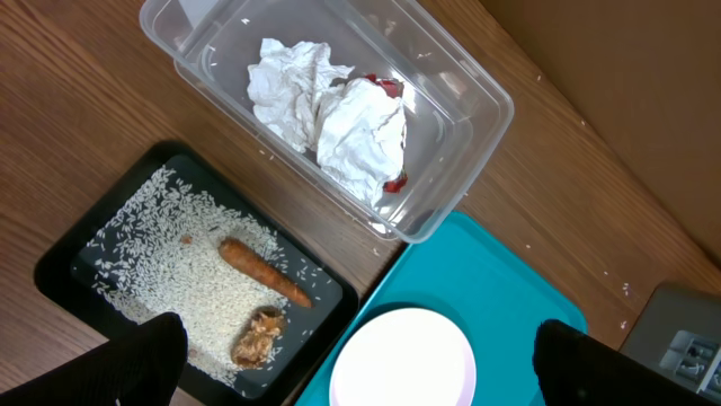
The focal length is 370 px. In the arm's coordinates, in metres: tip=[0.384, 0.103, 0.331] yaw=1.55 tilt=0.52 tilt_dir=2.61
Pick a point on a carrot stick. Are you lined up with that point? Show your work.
Carrot stick: at (239, 255)
Going straight down, the gripper lands at: (281, 231)
Offset right in the image ≈ -0.045 m
Offset up in the image ≈ -0.023 m
Image right, in the arm's axes = (cos(yaw), sin(yaw)) = (cos(1.55), sin(1.55)) = (0.021, 1.000)
Image up, in the arm's axes = (-sin(yaw), cos(yaw)) = (-1.000, 0.021)
Move = offset right * image right + offset up * image up = -0.045 * (0.021, 1.000) + (-0.023) * (-1.000, 0.021) = (0.022, -0.045) m
Goal = tip + move = (0.384, 0.103) + (0.022, -0.045) = (0.406, 0.058) m
Distance to move = sqrt(0.022^2 + (-0.045)^2) = 0.050 m
Lined up (within 0.02 m)? 0.050 >= 0.02, so no
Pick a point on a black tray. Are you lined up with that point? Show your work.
Black tray: at (65, 271)
Going straight down, the gripper lands at: (281, 231)
Offset right in the image ≈ -0.212 m
Offset up in the image ≈ -0.037 m
Image right, in the arm's axes = (cos(yaw), sin(yaw)) = (cos(1.55), sin(1.55)) = (0.021, 1.000)
Image up, in the arm's axes = (-sin(yaw), cos(yaw)) = (-1.000, 0.021)
Move = offset right * image right + offset up * image up = -0.212 * (0.021, 1.000) + (-0.037) * (-1.000, 0.021) = (0.033, -0.213) m
Goal = tip + move = (0.384, 0.103) + (0.033, -0.213) = (0.417, -0.110) m
Distance to move = sqrt(0.033^2 + (-0.213)^2) = 0.216 m
Lined up (within 0.02 m)? 0.216 >= 0.02, so no
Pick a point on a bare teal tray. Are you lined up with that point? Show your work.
Bare teal tray: at (459, 276)
Going straight down, the gripper lands at: (281, 231)
Offset right in the image ≈ 0.225 m
Offset up in the image ≈ -0.060 m
Image right, in the arm's axes = (cos(yaw), sin(yaw)) = (cos(1.55), sin(1.55)) = (0.021, 1.000)
Image up, in the arm's axes = (-sin(yaw), cos(yaw)) = (-1.000, 0.021)
Move = offset right * image right + offset up * image up = 0.225 * (0.021, 1.000) + (-0.060) * (-1.000, 0.021) = (0.065, 0.224) m
Goal = tip + move = (0.384, 0.103) + (0.065, 0.224) = (0.449, 0.327) m
Distance to move = sqrt(0.065^2 + 0.224^2) = 0.233 m
Lined up (within 0.02 m)? 0.233 >= 0.02, so no
